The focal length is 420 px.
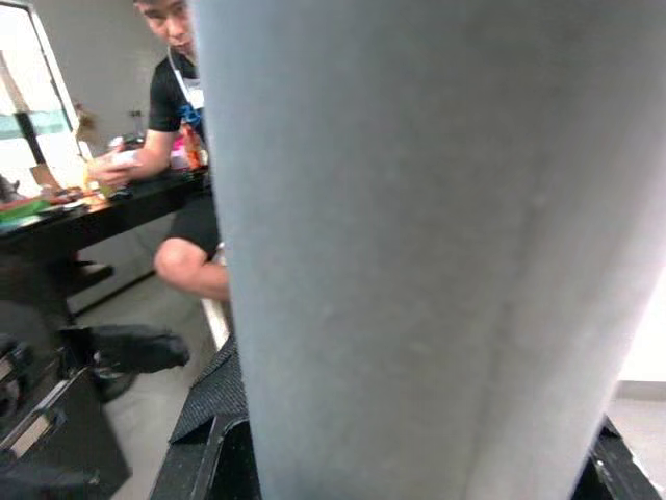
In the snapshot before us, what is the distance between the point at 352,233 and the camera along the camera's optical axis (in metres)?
0.061

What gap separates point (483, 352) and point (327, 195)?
3.4 cm

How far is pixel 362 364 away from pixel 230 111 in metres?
0.045

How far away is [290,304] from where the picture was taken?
2.75 inches

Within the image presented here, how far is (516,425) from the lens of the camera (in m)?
0.069

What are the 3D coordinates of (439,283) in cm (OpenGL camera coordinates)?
(1.6, -0.6, -6.1)

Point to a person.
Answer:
(196,222)

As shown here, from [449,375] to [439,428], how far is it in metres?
0.010

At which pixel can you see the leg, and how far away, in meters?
(417, 259), 0.060 meters

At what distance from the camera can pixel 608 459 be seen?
0.221 ft

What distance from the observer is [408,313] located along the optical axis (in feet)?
0.210

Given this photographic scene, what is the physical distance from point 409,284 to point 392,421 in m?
0.025

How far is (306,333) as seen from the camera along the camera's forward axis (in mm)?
70

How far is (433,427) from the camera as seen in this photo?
0.231ft

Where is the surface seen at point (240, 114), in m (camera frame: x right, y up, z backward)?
(-0.014, 0.020, -0.064)

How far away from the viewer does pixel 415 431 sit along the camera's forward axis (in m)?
0.071
